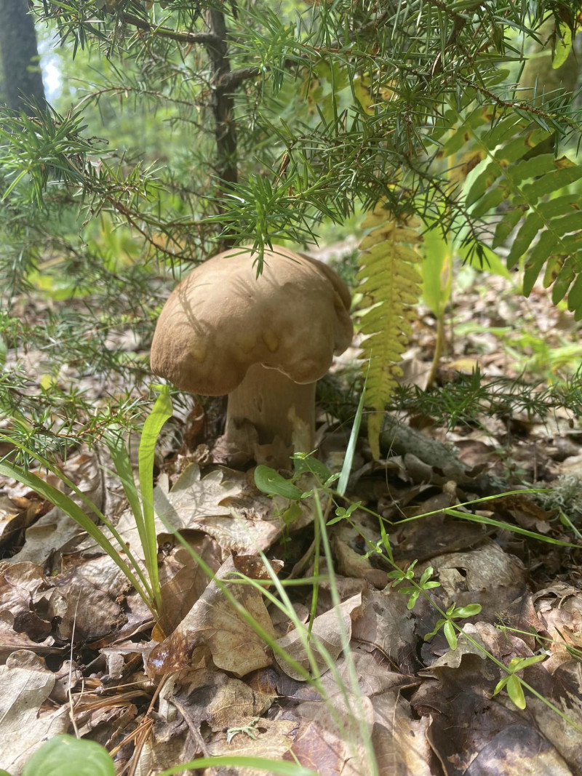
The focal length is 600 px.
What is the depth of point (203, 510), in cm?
33.4
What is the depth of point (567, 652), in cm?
26.3
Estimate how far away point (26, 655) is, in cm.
27.2
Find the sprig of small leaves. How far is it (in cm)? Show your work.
Pixel: (449, 623)
Opposite edges: (425, 640), (479, 604)
Apparent size = √((479 − 425)² + (640 − 604)²) = 65 px
Actual size ≈ 2.8 cm
Distance from the camera = focal length × actual size ÷ apparent size = 600 × 2.8 ÷ 65 = 25.8 cm
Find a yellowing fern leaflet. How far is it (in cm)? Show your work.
Pixel: (385, 306)
Opposite edges: (376, 455), (388, 213)
Apparent size = √((388 − 376)² + (455 − 213)²) = 242 px
Actual size ≈ 14.6 cm
Distance from the camera = focal length × actual size ÷ apparent size = 600 × 14.6 ÷ 242 = 36.2 cm
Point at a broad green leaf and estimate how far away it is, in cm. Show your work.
Pixel: (148, 484)
Opposite edges: (158, 609), (162, 385)
Apparent size = √((162 − 158)² + (609 − 385)²) = 224 px
Actual size ≈ 10.6 cm
Distance from the camera = focal length × actual size ÷ apparent size = 600 × 10.6 ÷ 224 = 28.4 cm
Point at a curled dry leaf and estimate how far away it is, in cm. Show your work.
Pixel: (214, 510)
Opposite edges: (158, 482), (275, 537)
Apparent size = √((275 − 158)² + (537 − 482)²) = 129 px
Actual size ≈ 7.2 cm
Distance from the camera = focal length × actual size ÷ apparent size = 600 × 7.2 ÷ 129 = 33.5 cm
